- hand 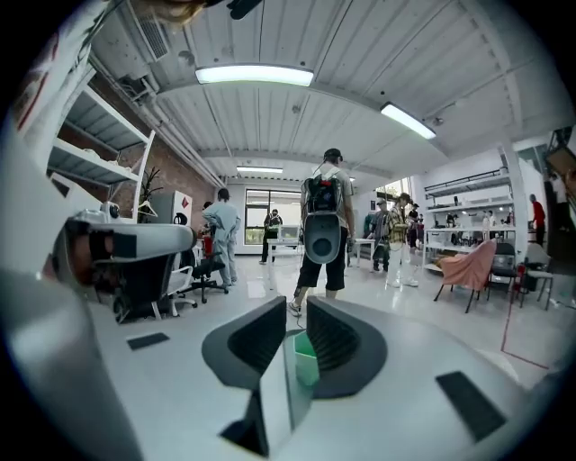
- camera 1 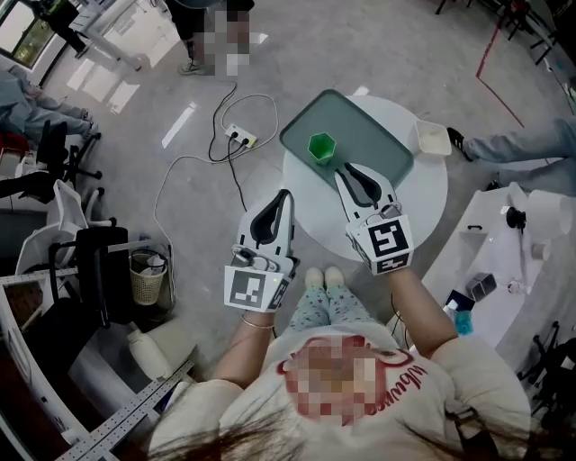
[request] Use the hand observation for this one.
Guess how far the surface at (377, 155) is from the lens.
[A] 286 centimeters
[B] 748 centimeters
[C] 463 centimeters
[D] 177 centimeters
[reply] [A] 286 centimeters
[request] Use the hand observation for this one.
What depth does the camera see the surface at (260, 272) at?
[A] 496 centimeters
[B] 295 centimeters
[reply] [B] 295 centimeters
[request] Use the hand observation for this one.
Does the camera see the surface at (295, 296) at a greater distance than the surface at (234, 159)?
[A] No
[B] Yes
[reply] [A] No
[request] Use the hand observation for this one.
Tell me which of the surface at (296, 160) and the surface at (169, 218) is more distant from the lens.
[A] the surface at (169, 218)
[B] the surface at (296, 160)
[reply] [B] the surface at (296, 160)
